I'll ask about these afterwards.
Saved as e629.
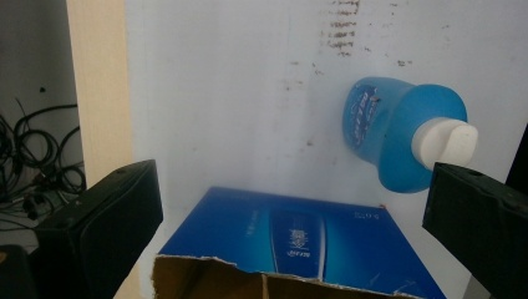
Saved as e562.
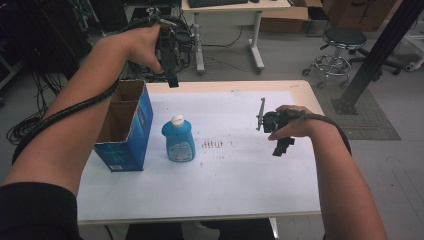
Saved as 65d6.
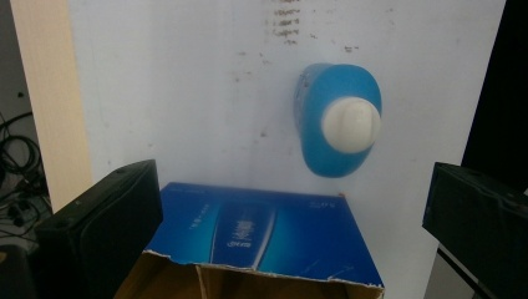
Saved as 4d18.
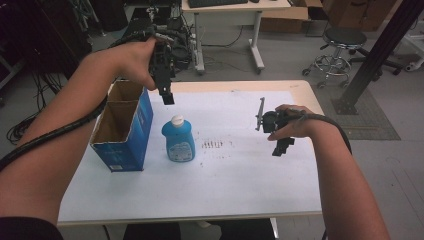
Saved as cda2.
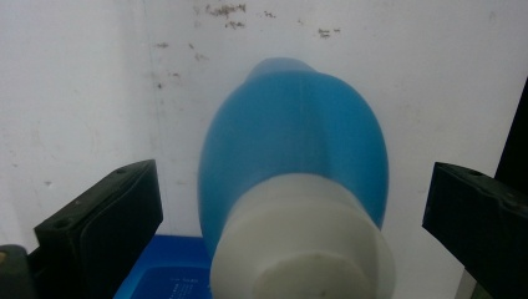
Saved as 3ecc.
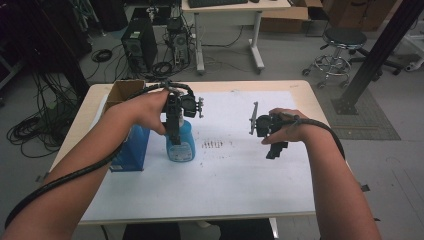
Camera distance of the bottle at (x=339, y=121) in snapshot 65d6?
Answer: Approximately 6.0 inches
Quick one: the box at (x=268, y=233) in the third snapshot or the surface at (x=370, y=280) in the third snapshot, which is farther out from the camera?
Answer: The box at (x=268, y=233) in the third snapshot
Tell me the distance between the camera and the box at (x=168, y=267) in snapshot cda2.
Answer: Approximately 8.9 inches
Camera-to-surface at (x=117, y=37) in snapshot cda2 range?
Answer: Approximately 8.3 inches
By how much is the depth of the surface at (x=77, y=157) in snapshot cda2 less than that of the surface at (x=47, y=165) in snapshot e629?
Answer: 35.3 inches
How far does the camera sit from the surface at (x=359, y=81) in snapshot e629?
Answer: Approximately 12.6 inches
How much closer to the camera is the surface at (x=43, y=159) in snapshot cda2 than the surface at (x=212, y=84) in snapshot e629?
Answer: 4.0 inches
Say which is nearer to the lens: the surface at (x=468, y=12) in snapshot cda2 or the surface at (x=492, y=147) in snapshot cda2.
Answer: The surface at (x=468, y=12) in snapshot cda2
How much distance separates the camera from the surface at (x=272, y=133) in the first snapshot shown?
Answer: Approximately 14.1 inches
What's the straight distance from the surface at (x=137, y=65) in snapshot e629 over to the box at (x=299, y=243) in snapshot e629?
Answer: Approximately 11.7 inches
